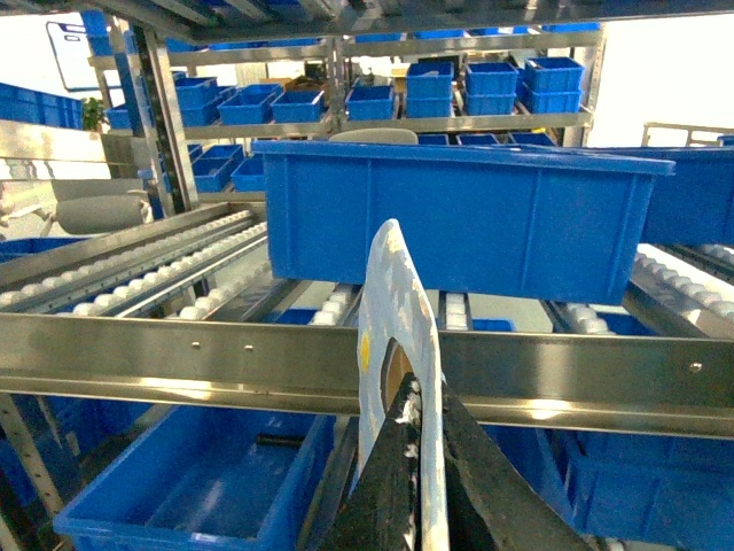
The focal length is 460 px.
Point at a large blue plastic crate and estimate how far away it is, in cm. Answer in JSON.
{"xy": [539, 247], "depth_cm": 55.1}
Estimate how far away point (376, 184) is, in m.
0.554
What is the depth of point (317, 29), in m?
1.145
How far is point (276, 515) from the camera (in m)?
0.742
